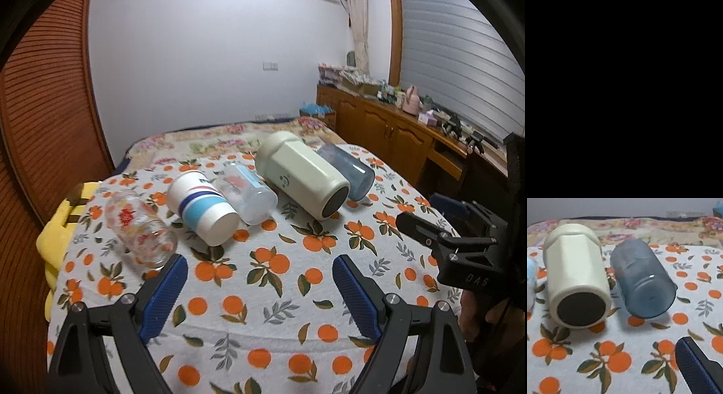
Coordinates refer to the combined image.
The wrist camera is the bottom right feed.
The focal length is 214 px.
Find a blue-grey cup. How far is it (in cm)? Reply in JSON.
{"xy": [642, 278], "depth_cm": 23.2}
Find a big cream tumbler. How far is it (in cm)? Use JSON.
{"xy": [576, 276], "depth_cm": 22.3}
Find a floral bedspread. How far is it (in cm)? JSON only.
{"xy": [668, 227], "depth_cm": 123.5}
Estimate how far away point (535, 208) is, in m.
2.251
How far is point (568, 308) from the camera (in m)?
0.225
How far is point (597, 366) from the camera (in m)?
0.204
